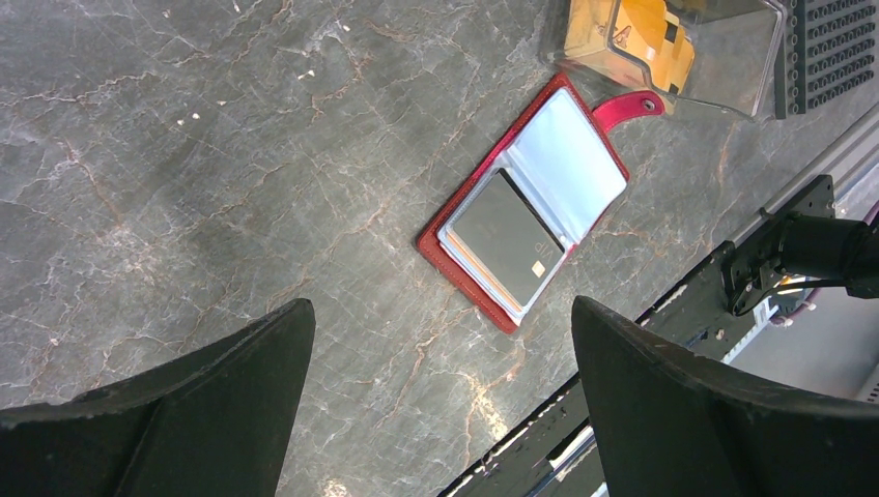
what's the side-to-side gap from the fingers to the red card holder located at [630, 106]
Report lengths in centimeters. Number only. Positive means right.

13.5

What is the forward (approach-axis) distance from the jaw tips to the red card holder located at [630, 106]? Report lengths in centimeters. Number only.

20.2

